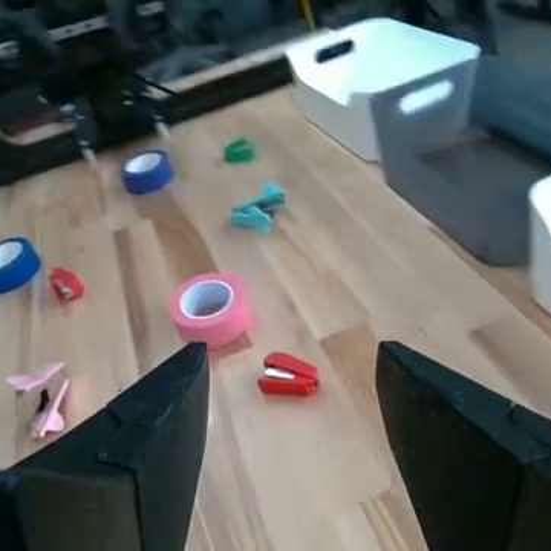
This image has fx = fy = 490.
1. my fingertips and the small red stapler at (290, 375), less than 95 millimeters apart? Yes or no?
No
